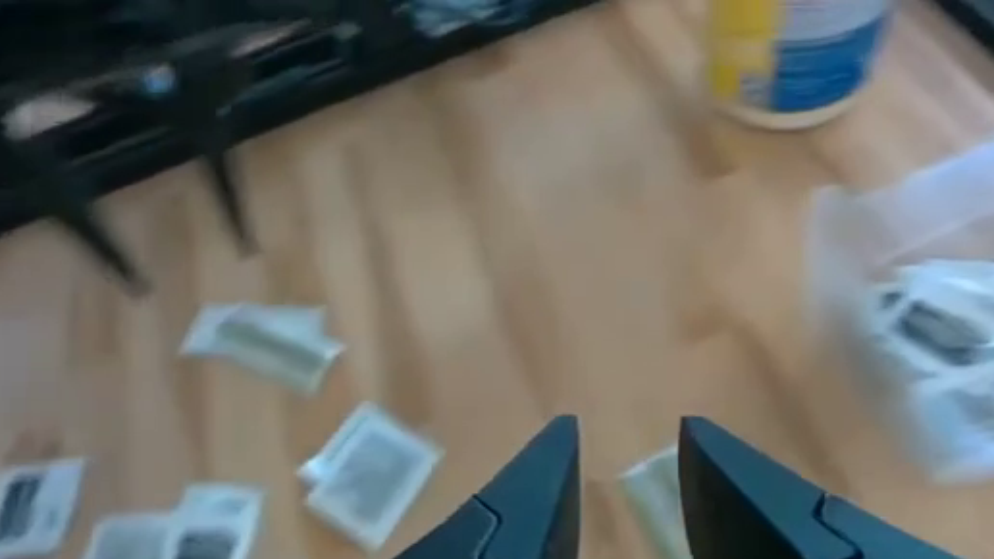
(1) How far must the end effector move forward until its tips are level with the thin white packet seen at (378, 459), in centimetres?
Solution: 19.2 centimetres
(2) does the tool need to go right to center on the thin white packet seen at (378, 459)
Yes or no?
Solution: No
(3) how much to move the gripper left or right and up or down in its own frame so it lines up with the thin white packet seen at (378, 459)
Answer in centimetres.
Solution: 11.8 centimetres to the left, 11.8 centimetres down
